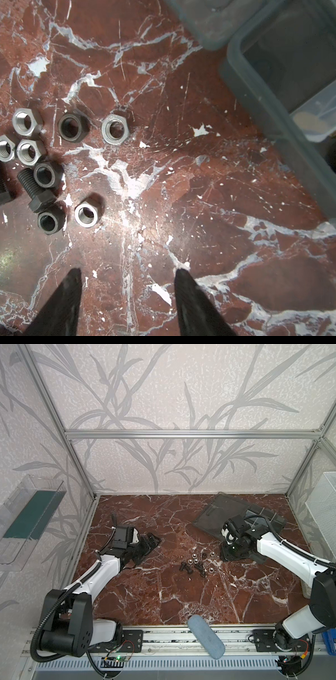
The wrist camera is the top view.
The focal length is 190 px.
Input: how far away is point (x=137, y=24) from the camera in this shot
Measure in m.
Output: 0.157m
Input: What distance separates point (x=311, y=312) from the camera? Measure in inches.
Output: 8.1in
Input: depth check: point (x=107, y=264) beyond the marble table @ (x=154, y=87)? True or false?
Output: True
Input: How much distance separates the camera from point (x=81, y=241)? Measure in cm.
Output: 19.0cm
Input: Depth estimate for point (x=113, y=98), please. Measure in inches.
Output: 6.5in
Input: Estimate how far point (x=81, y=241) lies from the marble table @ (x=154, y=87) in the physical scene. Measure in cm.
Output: 16.3cm
